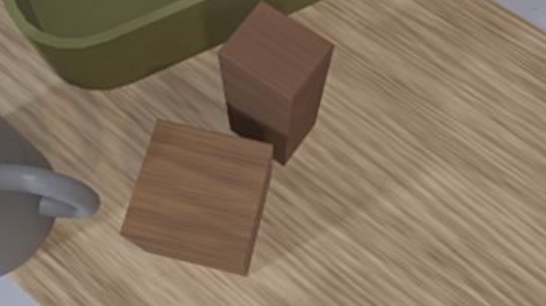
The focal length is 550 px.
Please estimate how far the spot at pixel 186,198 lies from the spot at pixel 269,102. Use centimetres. 5.3 cm.
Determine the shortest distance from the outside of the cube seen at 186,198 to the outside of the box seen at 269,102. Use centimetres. 0.8 cm.
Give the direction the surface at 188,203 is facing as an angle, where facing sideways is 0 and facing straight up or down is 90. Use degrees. 90°.
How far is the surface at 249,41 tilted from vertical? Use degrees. 90°.
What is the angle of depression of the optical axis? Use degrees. 72°.
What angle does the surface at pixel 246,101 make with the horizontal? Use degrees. 90°.
